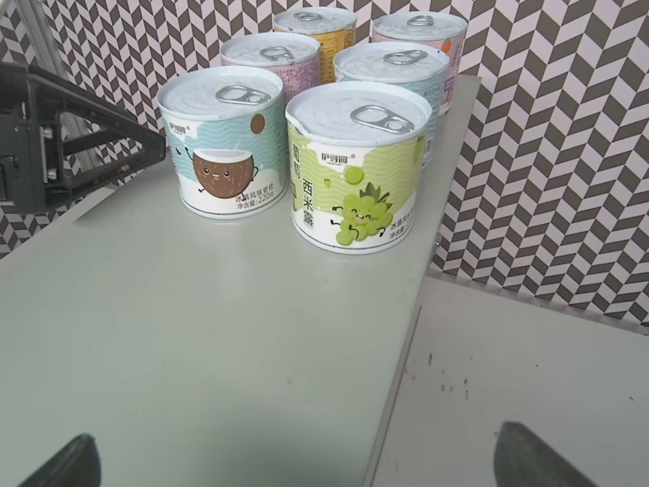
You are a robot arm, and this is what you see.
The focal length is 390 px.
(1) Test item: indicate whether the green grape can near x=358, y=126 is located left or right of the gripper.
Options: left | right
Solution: right
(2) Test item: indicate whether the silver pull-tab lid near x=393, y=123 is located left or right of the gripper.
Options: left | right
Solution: right
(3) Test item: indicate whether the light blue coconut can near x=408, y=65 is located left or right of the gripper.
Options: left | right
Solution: right
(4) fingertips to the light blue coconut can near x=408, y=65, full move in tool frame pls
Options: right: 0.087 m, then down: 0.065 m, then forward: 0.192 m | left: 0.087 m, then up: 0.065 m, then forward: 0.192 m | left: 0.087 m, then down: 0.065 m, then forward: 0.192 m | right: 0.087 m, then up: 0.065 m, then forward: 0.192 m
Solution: right: 0.087 m, then up: 0.065 m, then forward: 0.192 m
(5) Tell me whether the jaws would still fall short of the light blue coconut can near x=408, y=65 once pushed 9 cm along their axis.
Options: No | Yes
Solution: Yes
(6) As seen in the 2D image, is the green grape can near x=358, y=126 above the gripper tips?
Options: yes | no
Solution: yes
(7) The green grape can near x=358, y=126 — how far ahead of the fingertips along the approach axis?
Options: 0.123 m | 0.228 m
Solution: 0.123 m
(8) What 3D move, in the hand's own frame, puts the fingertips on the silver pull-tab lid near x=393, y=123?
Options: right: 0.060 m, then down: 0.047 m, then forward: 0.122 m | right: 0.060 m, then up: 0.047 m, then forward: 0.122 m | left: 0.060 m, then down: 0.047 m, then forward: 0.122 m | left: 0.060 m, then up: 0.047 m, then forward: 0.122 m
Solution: right: 0.060 m, then up: 0.047 m, then forward: 0.122 m
